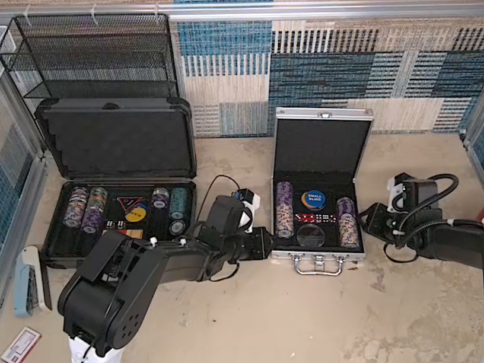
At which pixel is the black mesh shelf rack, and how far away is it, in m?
(66, 56), 1.055 m
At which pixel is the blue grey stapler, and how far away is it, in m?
(29, 280), 0.939 m
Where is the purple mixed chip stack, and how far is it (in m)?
(92, 218), 1.021 m
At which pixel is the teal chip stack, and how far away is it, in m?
(180, 196), 1.059 m
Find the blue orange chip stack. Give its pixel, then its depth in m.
(72, 217), 1.022 m
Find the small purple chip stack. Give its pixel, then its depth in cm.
(159, 198), 105.8 cm
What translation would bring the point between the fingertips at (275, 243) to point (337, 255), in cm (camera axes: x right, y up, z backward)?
13.1, -2.4, 2.2
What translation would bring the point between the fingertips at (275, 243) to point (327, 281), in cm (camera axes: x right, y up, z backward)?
11.0, -7.8, 2.6
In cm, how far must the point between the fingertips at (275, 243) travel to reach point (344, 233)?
15.4
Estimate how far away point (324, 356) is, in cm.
87.0
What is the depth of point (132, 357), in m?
0.875
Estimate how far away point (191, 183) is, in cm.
107.9
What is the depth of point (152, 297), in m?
0.572
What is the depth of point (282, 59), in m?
1.083
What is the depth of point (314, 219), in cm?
104.1
